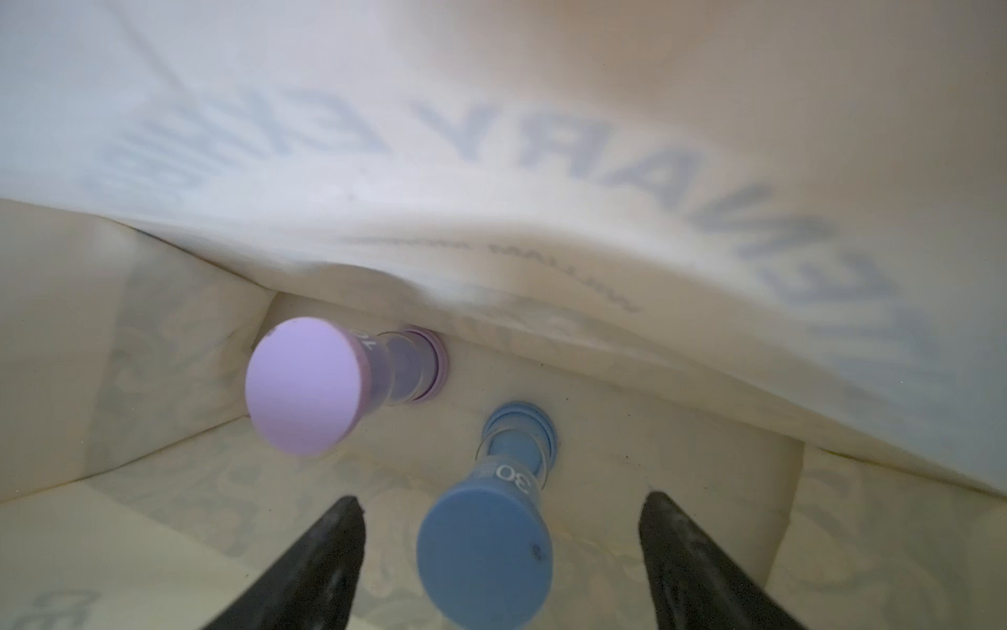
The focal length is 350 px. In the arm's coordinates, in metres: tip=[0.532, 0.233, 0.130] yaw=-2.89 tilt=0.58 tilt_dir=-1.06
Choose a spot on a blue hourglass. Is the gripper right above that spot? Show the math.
Blue hourglass: pixel (486, 549)
Where the gripper would land: (512, 488)
Error right in the picture ≈ -0.008 m
Error up in the picture ≈ -0.016 m
Picture right, in the arm's axes = (cos(yaw), sin(yaw)) = (cos(-2.89), sin(-2.89)) = (-0.969, -0.249)
Picture up, in the arm's axes = (-sin(yaw), cos(yaw)) = (0.249, -0.969)
Move = error right * picture right + error up * picture up = -0.008 * (-0.969, -0.249) + (-0.016) * (0.249, -0.969) = (0.004, 0.017) m
Target = tip + move = (0.532, 0.233) + (0.004, 0.017) = (0.536, 0.250) m
Distance to move = sqrt(0.004^2 + 0.017^2) = 0.017 m
Lined up (within 0.02 m)? 0.017 < 0.02, so yes
